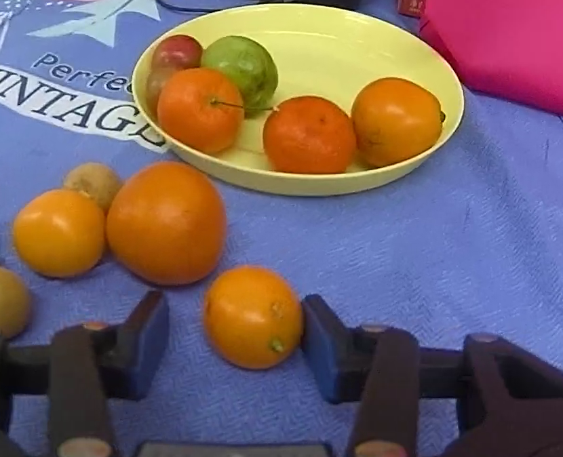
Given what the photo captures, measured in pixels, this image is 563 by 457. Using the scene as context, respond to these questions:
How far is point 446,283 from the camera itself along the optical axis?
0.19m

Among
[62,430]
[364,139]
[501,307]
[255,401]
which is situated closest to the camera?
[62,430]

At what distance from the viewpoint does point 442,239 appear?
0.21 meters

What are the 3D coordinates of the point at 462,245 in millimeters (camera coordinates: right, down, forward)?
(78, 8, 207)

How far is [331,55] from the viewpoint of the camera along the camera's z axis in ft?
1.05

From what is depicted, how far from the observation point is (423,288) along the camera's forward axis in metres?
0.19

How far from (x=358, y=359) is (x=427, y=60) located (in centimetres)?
24.7

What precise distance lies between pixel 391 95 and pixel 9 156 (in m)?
0.19

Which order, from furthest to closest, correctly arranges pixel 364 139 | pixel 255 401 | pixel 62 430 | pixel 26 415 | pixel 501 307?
pixel 364 139
pixel 501 307
pixel 255 401
pixel 26 415
pixel 62 430

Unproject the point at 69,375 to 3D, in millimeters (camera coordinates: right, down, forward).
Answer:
(-34, 25, 75)

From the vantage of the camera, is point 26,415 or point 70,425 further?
point 26,415

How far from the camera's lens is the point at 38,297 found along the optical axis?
16.9cm

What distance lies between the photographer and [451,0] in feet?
0.88

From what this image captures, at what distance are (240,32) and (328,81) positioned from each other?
7.9cm

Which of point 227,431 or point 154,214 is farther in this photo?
point 154,214

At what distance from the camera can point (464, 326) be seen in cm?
17.6

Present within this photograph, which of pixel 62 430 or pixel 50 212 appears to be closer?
pixel 62 430

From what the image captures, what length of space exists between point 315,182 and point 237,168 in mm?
34

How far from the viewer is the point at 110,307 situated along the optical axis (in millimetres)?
171

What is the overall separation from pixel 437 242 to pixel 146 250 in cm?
11.9

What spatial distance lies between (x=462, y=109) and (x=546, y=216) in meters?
0.07

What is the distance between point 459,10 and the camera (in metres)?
0.27

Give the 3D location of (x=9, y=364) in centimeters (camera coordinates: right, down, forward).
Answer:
(-5.0, 2.6, 8.2)
